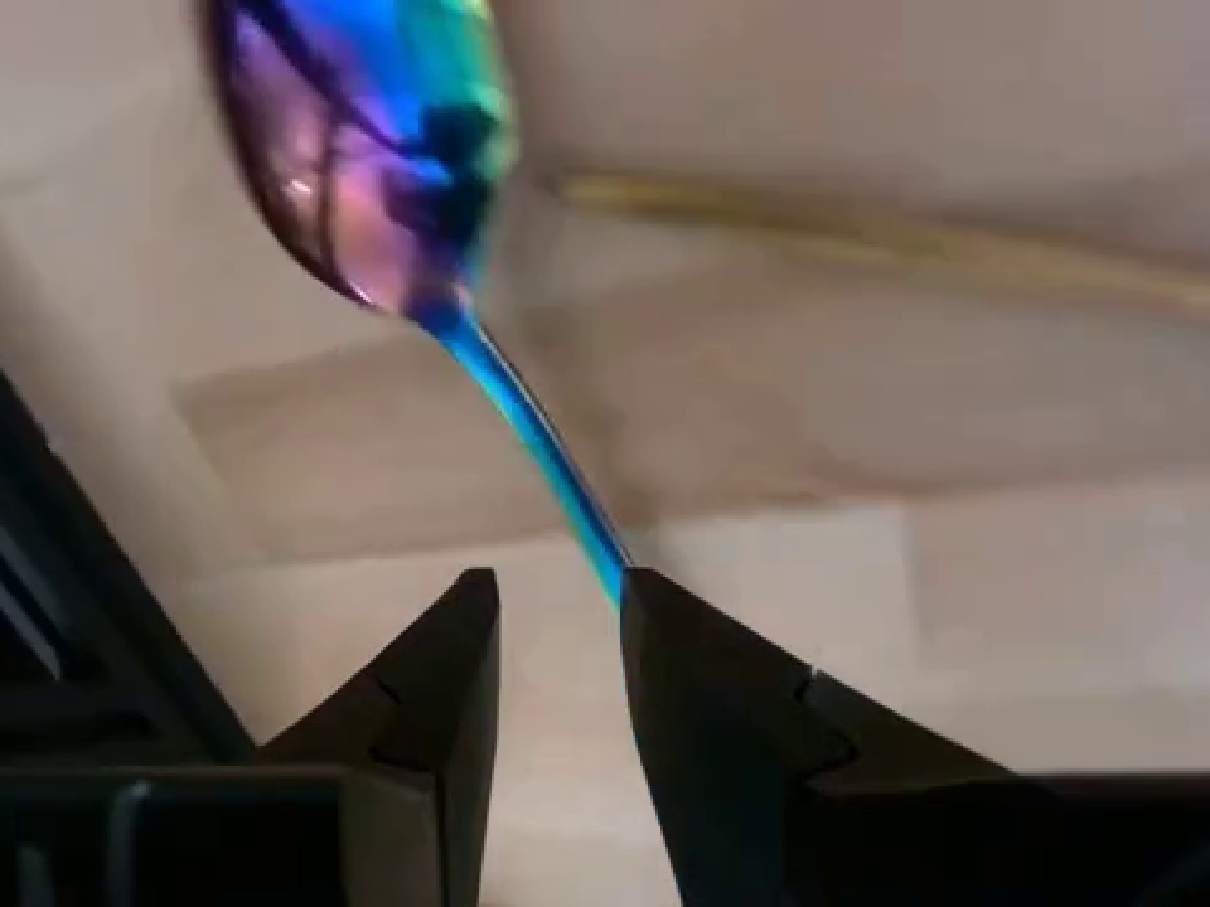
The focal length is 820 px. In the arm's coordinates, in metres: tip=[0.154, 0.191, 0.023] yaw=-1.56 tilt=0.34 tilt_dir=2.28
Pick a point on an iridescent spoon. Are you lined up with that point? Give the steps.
Iridescent spoon: pixel (361, 79)
Spot straight below the gripper: (616, 449)
Offset right in the picture ≈ -0.037 m
Offset up in the picture ≈ 0.058 m
Picture right, in the arm's axes = (cos(yaw), sin(yaw)) = (cos(-1.56), sin(-1.56)) = (0.011, -1.000)
Picture up, in the arm's axes = (-sin(yaw), cos(yaw)) = (1.000, 0.011)
Move = offset right · picture right + offset up · picture up = -0.037 · (0.011, -1.000) + 0.058 · (1.000, 0.011) = (0.058, 0.038) m
Target = tip + move = (0.154, 0.191) + (0.058, 0.038) = (0.212, 0.229) m
Distance to move = √(0.058² + 0.038²) = 0.069 m
Lined up (within 0.02 m)? 0.069 ≥ 0.02, so no
